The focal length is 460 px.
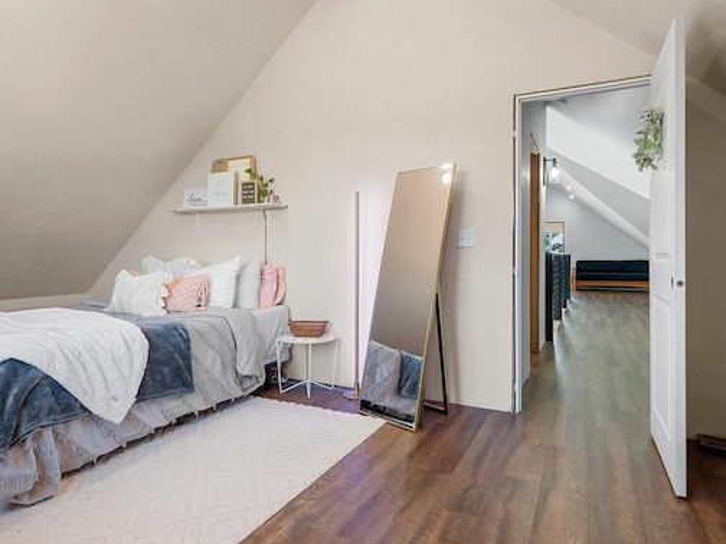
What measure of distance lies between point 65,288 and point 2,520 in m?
3.19

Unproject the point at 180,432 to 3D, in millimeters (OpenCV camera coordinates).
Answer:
(-1056, 931, 2706)

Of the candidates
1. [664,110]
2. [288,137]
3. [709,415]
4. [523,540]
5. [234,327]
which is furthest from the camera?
[288,137]

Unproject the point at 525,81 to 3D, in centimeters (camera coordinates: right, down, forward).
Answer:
(102, -120, 288)

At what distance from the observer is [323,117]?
358cm

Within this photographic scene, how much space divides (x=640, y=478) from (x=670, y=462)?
16 centimetres

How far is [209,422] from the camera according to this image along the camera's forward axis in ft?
9.41

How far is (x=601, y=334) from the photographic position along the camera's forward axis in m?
5.67

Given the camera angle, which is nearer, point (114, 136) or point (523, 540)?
point (523, 540)

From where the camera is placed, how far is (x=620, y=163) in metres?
6.39

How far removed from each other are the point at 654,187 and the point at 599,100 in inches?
69.6

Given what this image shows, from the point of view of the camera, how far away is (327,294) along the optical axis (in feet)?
11.9

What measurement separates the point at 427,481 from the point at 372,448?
44 cm

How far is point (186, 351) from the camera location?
108 inches

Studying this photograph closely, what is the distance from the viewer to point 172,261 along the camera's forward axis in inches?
161

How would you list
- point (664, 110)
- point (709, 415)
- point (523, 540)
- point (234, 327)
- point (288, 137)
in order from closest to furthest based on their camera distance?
1. point (523, 540)
2. point (664, 110)
3. point (709, 415)
4. point (234, 327)
5. point (288, 137)

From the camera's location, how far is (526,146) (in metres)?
3.65

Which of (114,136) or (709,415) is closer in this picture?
(709,415)

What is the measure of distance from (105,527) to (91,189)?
9.36 ft

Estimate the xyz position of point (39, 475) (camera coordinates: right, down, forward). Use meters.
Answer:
(-1.39, 0.88, 2.01)

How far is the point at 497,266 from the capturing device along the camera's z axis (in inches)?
117

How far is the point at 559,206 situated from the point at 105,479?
13.4 m

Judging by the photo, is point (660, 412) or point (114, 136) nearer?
point (660, 412)
